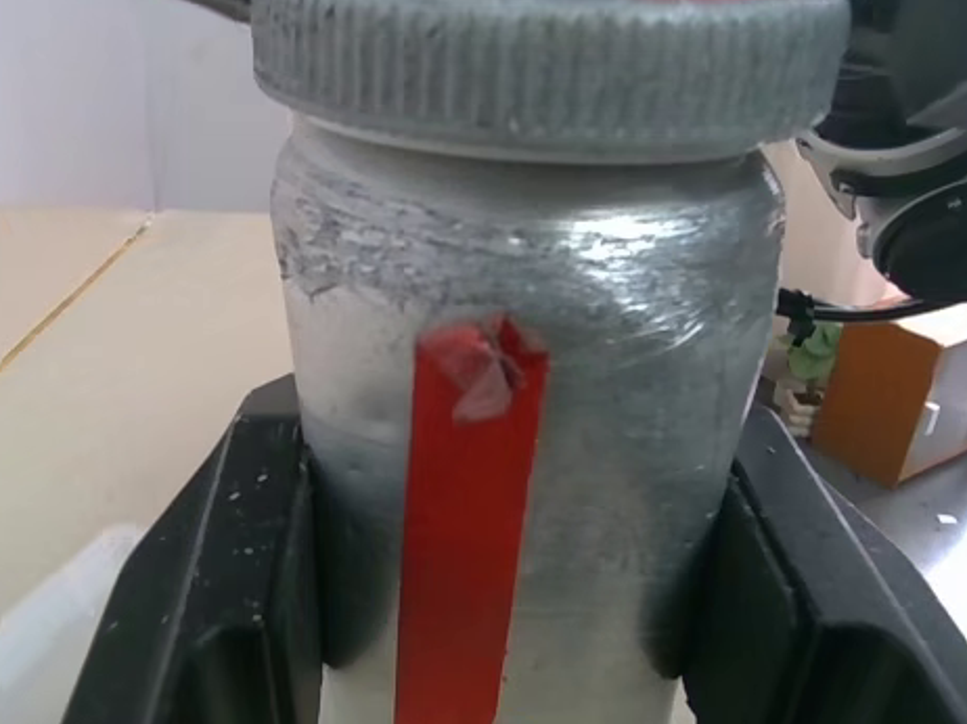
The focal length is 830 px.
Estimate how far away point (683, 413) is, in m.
0.062
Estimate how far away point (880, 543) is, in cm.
6.5
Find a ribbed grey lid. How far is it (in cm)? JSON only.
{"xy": [549, 42], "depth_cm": 5.2}
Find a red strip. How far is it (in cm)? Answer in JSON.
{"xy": [461, 568], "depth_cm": 6.4}
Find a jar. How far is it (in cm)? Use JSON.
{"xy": [518, 467], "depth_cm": 6.0}
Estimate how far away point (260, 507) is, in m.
0.068
